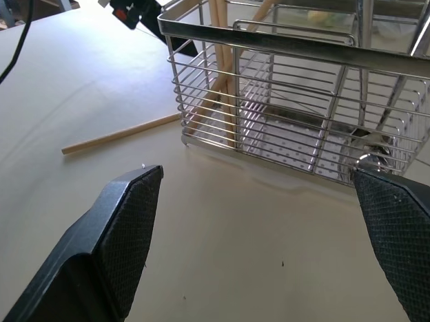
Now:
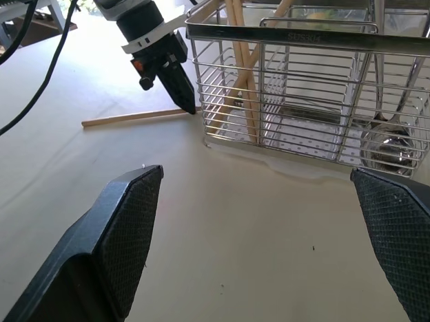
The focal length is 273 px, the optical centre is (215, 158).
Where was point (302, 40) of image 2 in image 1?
[277, 47]
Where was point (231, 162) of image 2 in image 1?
[207, 165]
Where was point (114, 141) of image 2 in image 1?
[90, 135]
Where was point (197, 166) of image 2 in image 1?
[172, 167]
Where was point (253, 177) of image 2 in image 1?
[228, 184]
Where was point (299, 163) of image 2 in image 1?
[277, 171]
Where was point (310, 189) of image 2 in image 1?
[284, 200]
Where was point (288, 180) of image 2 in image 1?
[263, 189]
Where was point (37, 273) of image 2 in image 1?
on the gripper
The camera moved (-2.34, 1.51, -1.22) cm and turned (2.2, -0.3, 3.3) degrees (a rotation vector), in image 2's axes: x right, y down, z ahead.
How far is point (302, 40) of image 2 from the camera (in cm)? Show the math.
Match in image 1: (277, 47)
Lens distortion: small
Corrected for the turn = (277, 47) rotated by (-2.2, 0.3, -3.3) degrees = (271, 56)
Shift in x = 271 − 302 = -31 px
Pixels from centre = 271 − 215 = 56 px
Depth = (focal length × move right − pixels from centre × move ahead) ÷ shift = (273 × (-2.34) − 56 × (-1.22)) ÷ (-31) = (-638.82 − (-68.32)) ÷ (-31) = -570.5 ÷ (-31) = 18.4 cm
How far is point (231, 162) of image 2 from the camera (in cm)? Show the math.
Match in image 1: (207, 165)
Lens distortion: small
Corrected for the turn = (207, 165) rotated by (-2.2, 0.3, -3.3) degrees = (209, 176)
Shift in x = 209 − 231 = -22 px
Pixels from centre = 209 − 215 = -6 px
Depth = (focal length × move right − pixels from centre × move ahead) ÷ shift = (273 × (-2.34) − (-6) × (-1.22)) ÷ (-22) = (-638.82 − 7.32) ÷ (-22) = -646.14 ÷ (-22) = 29.4 cm
